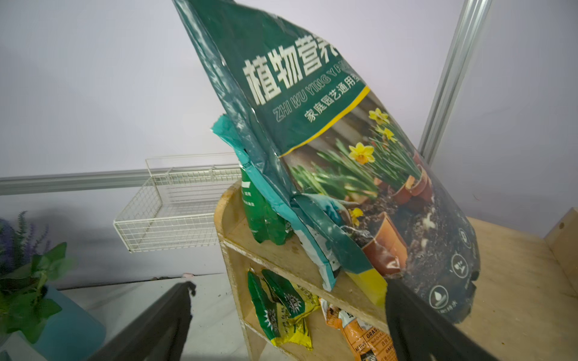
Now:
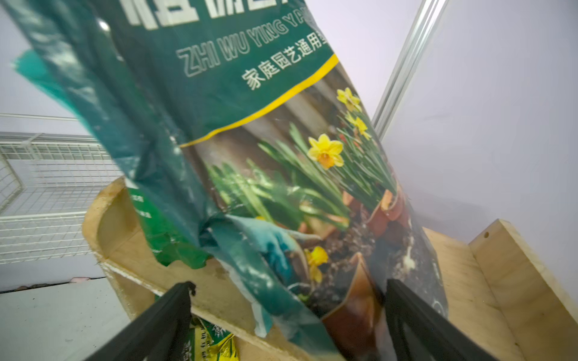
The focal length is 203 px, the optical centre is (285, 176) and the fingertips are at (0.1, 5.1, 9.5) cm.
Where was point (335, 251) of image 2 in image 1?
[368, 210]
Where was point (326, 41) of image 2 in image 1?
[360, 78]
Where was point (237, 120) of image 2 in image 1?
[303, 140]
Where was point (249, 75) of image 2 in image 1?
[308, 113]
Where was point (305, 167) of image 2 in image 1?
[347, 164]
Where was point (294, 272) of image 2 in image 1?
[342, 219]
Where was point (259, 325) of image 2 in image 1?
[325, 282]
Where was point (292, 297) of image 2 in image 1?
[343, 233]
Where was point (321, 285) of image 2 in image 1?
[359, 227]
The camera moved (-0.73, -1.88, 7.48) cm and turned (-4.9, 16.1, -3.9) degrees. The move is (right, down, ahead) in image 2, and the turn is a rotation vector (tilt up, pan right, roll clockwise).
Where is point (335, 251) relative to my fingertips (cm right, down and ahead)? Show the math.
Same point in image 1: (368, 210)
Lens distortion: small
Without the rotation = (368, 210) rotated by (4.9, -16.1, 3.9) degrees = (305, 194)
Parallax in y = 194 − 251 = -57 px
Pixels from centre = 194 − 176 = 18 px
Depth = (focal length × move down − pixels from centre × move ahead) ÷ parallax = (203 × (-1.88) − 18 × 7.48) ÷ (-57) = (-381.64 − 134.64) ÷ (-57) = -516.28 ÷ (-57) = 9.1 cm
Right of the camera ≈ 2.2 cm
Down from the camera ≈ 3.1 cm
From the fingertips = (right, down, depth) − fingertips = (2.2, 3.1, 9.1) − (0.1, 5.1, 9.5) = (2.1, -2.0, -0.4) cm
Would closing now pinch that exact spot? no
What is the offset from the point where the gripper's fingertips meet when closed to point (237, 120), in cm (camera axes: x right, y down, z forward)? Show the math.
Same point in image 1: (303, 140)
Lens distortion: small, but non-square pixels can throw off triangulation
Depth ≈ 10.5 cm
Right of the camera ≈ -2.5 cm
Down from the camera ≈ -2.7 cm
From the fingertips = (right, down, depth) − fingertips = (-2.5, -2.7, 10.5) − (0.1, 5.1, 9.5) = (-2.6, -7.8, 1.0) cm
Would closing now pinch that exact spot? no
